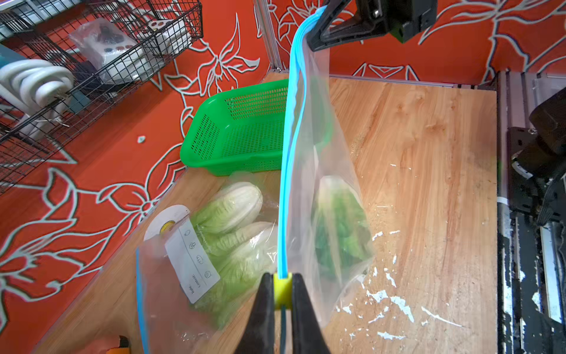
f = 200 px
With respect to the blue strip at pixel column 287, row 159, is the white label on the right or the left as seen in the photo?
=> left
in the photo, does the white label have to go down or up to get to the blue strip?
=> up
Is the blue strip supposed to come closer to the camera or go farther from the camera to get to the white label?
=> farther
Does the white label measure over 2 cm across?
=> yep
